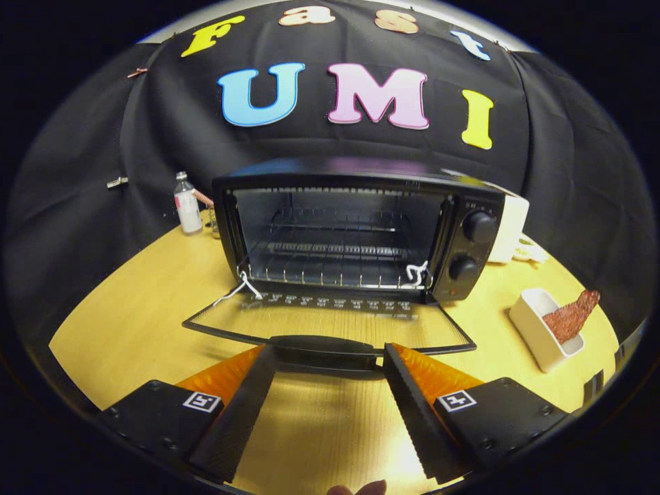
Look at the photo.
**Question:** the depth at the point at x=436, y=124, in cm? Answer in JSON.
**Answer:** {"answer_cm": 64.0}

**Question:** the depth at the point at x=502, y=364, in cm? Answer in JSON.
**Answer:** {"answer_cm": 16.6}

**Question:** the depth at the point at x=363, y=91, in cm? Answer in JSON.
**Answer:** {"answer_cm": 59.4}

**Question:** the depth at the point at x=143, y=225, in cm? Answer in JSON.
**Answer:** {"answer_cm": 69.0}

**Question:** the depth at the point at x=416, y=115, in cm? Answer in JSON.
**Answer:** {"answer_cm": 62.8}

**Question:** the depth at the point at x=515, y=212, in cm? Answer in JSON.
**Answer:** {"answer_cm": 31.7}

